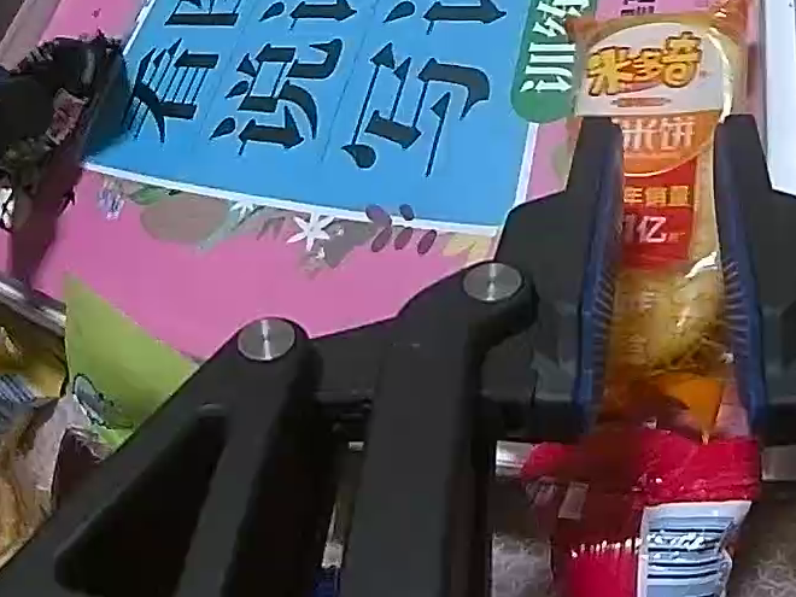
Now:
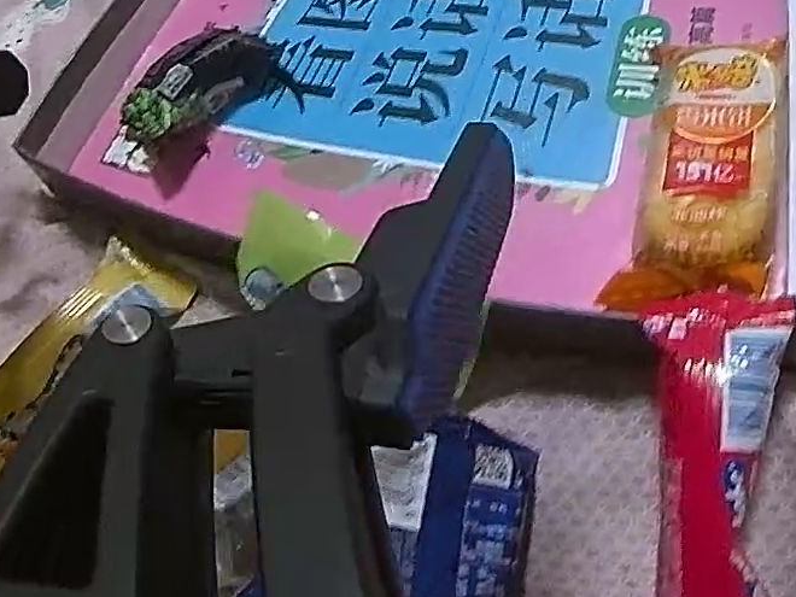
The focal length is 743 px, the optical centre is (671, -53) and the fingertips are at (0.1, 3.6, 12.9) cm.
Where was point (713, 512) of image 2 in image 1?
out of view
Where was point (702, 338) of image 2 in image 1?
[608, 515]
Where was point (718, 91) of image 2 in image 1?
[646, 91]
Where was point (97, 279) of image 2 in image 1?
out of view
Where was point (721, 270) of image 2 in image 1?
[652, 388]
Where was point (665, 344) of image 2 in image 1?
[553, 526]
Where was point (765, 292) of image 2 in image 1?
[714, 432]
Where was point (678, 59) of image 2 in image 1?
[597, 38]
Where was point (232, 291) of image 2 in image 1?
[74, 391]
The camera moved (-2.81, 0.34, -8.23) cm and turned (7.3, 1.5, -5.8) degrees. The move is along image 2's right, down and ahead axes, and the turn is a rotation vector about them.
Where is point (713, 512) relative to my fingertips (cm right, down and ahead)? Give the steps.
In image 1: out of view, so can't triangulate
Estimated depth ~ 12.4 cm
Right of the camera ~ 0.9 cm
Down from the camera ~ 12.0 cm
From the fingertips = (right, down, depth) - fingertips = (0.9, 12.0, 12.4) - (0.1, 3.6, 12.9) = (0.8, 8.4, -0.5) cm
Between the fingers? no
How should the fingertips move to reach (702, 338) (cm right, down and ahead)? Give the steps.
In image 1: (608, 515)
Lens distortion: too large to triangulate
Estimated depth ~ 15.7 cm
Right of the camera ~ 0.7 cm
Down from the camera ~ 9.2 cm
From the fingertips = (right, down, depth) - fingertips = (0.7, 9.2, 15.7) - (0.1, 3.6, 12.9) = (0.6, 5.6, 2.8) cm
Between the fingers? no
